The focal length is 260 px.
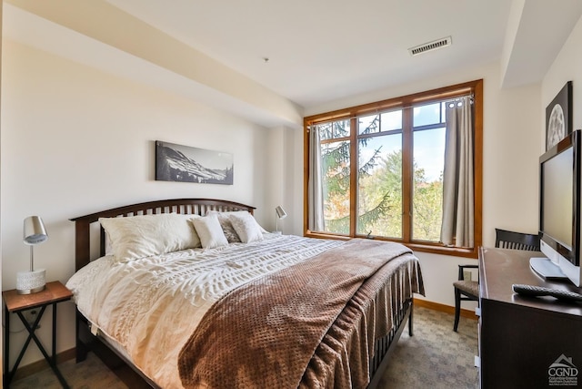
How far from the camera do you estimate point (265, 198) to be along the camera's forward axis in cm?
434

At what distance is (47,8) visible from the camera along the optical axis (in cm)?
170

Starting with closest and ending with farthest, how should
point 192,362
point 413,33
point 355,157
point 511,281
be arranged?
point 192,362 → point 511,281 → point 413,33 → point 355,157

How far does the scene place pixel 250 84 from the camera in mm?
3238

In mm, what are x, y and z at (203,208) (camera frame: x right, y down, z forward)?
(-1104, 172, 3248)

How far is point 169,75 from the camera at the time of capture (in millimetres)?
2461

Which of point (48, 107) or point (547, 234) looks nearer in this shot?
point (547, 234)

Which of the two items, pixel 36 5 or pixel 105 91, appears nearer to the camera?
pixel 36 5

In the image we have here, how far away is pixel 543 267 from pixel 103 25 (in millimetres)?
3286

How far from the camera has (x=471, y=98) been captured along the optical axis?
9.57 ft

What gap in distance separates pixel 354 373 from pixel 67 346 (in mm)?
2387

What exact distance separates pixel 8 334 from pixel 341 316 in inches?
91.6

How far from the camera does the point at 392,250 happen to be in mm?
2273

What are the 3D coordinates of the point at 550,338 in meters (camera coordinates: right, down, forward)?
(0.90, 0.50, 0.90)

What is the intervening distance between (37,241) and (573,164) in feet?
10.2

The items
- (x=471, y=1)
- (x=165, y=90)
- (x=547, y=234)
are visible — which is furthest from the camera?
(x=165, y=90)

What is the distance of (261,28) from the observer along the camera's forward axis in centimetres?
225

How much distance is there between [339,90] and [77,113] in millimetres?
2944

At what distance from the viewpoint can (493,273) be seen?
4.42ft

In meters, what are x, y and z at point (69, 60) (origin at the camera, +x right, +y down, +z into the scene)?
(-1.88, -1.14, 2.19)

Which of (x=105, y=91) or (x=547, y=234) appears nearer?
(x=547, y=234)

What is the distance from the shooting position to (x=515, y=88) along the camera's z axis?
8.73 feet

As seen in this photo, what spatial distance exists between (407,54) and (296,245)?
89.2 inches
